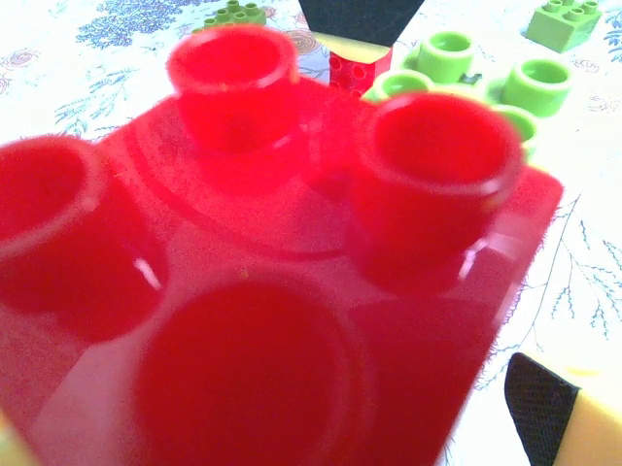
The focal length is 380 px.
If a spotlight sweeping sideways lit the red block at pixel (355,77) first and then the green brick at pixel (562,24), which way was it moving, right or left?
Right
Which direction, left or right as seen by the camera, moves the green brick at pixel (562,24) horizontally farther from the red block at pixel (355,77)?
Right
